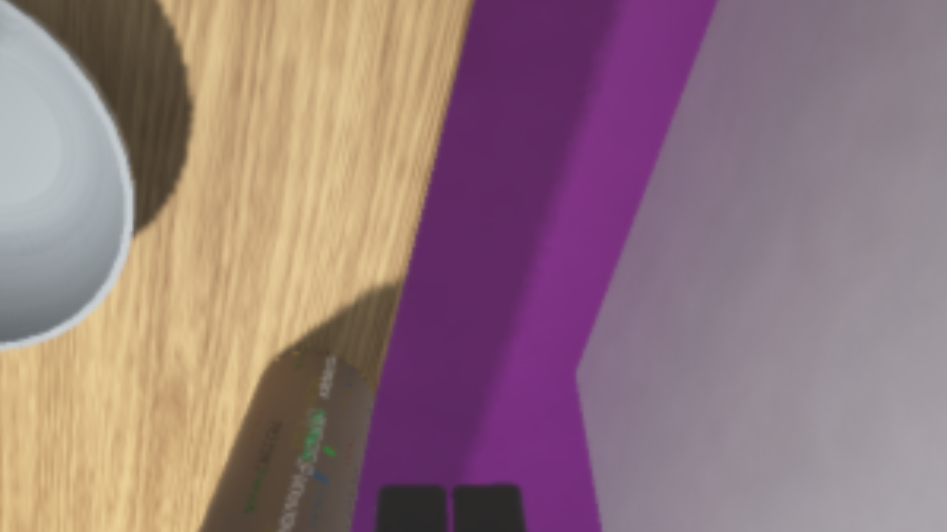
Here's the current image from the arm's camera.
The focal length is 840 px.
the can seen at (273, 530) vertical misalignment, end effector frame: down 11 cm
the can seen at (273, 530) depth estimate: 28 cm
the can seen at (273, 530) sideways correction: left 6 cm
